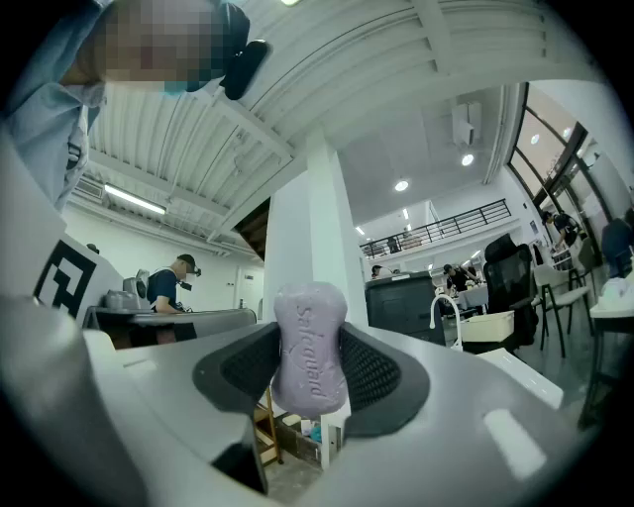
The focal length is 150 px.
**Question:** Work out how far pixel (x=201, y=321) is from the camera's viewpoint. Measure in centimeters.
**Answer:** It's about 8.8 centimeters away.

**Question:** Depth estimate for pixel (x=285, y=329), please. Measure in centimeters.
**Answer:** Somewhere near 9.9 centimeters.

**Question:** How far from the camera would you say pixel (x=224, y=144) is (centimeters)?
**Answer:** Estimated at 137.1 centimeters.

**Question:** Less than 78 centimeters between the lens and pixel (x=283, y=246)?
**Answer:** no

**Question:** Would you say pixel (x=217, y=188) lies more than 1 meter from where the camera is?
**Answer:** yes

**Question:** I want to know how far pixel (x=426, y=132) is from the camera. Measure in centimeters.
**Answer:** The camera is 293.2 centimeters from pixel (x=426, y=132).

